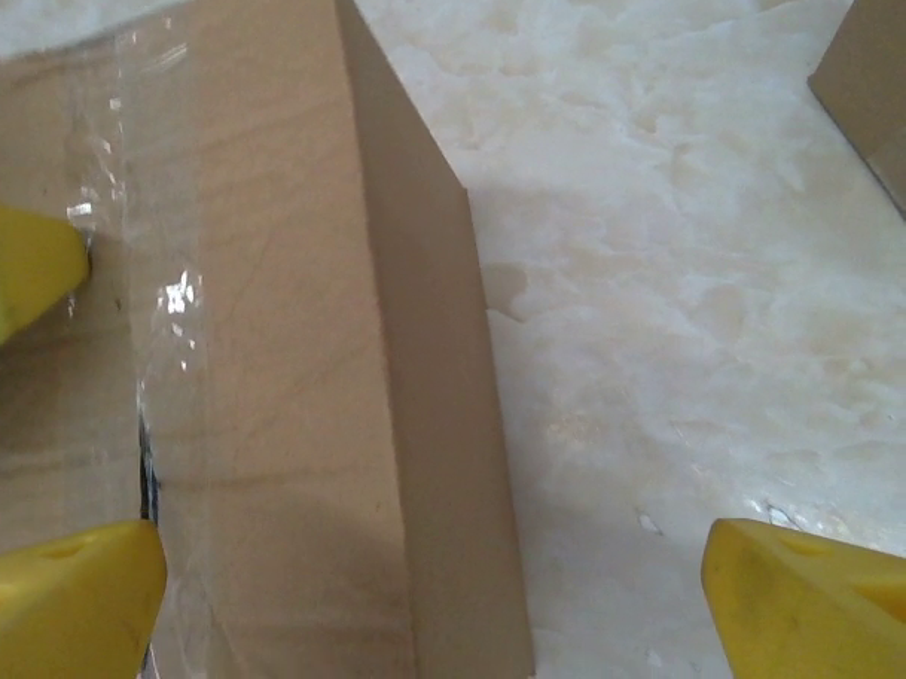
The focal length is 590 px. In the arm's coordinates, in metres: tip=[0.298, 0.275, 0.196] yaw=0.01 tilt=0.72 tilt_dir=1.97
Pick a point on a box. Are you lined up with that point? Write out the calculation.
Box: pixel (283, 298)
Going straight down, the gripper lands at: (561, 482)
Gap right in the picture ≈ -0.041 m
Gap up in the picture ≈ 0.048 m
Picture right, in the arm's axes = (cos(yaw), sin(yaw)) = (cos(0.01), sin(0.01)) = (1.000, 0.010)
Picture up, in the arm's axes = (-sin(yaw), cos(yaw)) = (-0.010, 1.000)
Move = gap right × picture right + gap up × picture up = -0.041 × (1.000, 0.010) + 0.048 × (-0.010, 1.000) = (-0.041, 0.048) m
Goal = tip + move = (0.298, 0.275) + (-0.041, 0.048) = (0.257, 0.323) m
Distance to move = √((-0.041)² + 0.048²) = 0.063 m
Lined up (within 0.02 m)? 0.063 ≥ 0.02, so no
